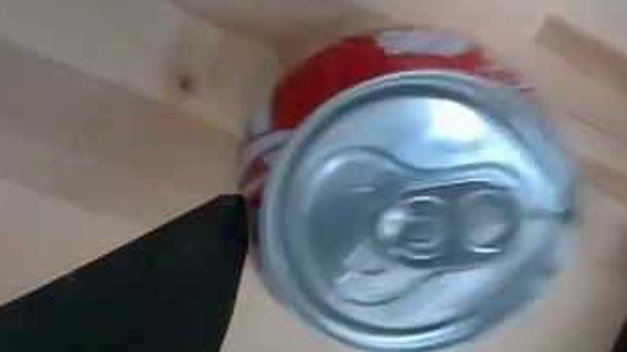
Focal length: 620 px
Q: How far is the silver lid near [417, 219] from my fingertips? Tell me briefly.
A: 0.011 meters.
